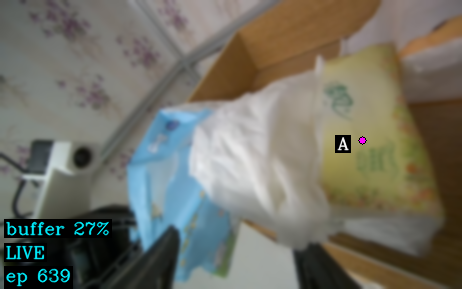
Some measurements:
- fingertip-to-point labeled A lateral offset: right: 7.0cm
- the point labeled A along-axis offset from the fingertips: 1.6cm
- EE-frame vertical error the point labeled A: up: 5.1cm
